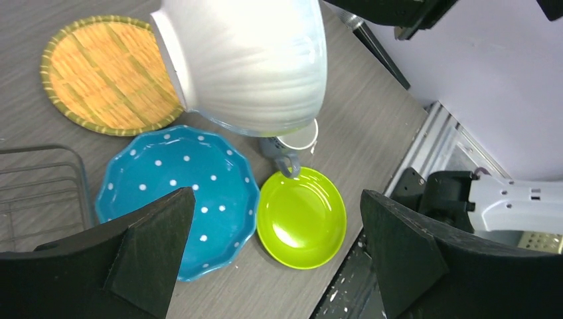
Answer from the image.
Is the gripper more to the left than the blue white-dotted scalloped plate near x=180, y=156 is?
No.
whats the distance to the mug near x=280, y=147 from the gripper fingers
23.5 cm.
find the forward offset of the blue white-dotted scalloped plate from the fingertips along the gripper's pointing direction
17.4 cm.
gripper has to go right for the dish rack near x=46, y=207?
No.
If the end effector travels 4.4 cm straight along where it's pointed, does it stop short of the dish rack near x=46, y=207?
Yes.
